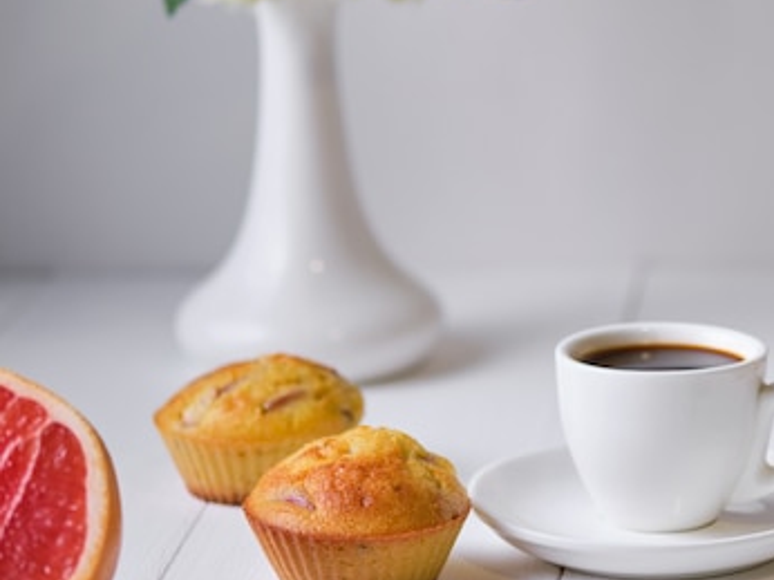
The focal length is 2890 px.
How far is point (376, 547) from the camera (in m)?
0.89
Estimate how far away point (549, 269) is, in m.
1.40
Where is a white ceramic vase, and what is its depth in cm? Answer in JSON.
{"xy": [305, 225], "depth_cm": 119.8}
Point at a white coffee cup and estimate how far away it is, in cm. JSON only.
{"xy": [678, 422], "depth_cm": 91.9}
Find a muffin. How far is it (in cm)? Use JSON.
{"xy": [359, 518], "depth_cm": 89.4}
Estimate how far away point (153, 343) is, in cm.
124.4
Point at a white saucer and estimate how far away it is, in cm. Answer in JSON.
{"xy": [602, 547], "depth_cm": 91.1}
